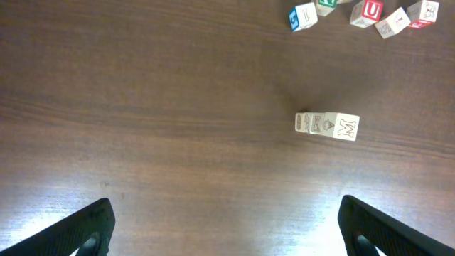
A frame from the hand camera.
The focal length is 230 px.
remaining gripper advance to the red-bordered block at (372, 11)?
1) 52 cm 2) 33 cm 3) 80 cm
2)
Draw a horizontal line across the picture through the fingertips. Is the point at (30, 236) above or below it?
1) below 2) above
1)
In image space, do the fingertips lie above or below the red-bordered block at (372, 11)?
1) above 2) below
2)
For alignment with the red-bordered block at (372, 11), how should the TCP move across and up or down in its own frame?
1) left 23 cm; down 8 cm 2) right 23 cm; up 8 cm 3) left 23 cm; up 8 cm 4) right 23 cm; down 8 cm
2)
